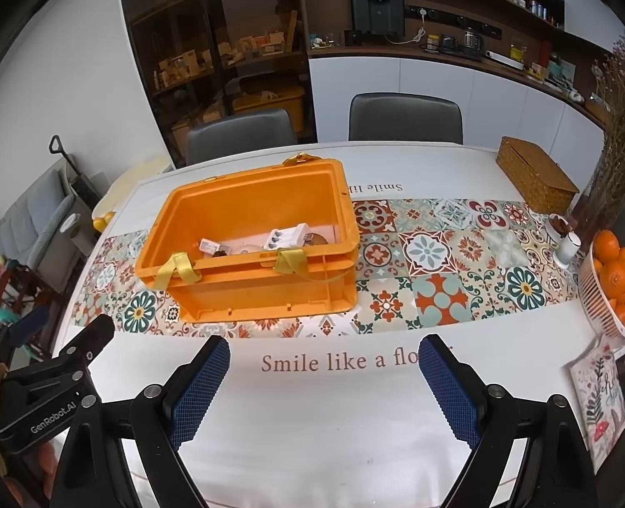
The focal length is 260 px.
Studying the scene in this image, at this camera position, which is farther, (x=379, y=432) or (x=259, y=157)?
(x=259, y=157)

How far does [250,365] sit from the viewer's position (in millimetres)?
338

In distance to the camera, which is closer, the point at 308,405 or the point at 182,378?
the point at 182,378

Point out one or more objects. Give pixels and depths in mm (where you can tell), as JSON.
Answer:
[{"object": "wicker box", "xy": [536, 181], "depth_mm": 435}, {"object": "small white cup", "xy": [568, 247]}]

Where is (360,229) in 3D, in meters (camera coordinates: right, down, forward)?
(0.090, -0.047, 0.483)

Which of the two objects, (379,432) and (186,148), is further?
(186,148)

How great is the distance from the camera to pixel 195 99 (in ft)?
4.031

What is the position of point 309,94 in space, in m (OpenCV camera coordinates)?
(-0.021, -0.750, 1.044)

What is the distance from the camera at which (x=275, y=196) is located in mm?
419

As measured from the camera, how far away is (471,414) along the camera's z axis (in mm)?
61

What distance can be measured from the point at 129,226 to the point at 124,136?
1.384m

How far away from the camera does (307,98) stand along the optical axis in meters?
1.185

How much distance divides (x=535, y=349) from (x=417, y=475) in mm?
272

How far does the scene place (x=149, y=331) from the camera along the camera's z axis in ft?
1.278

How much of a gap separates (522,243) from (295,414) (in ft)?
1.781

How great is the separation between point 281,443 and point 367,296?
0.824 feet

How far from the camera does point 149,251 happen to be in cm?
31.3

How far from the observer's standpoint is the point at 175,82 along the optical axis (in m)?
0.977
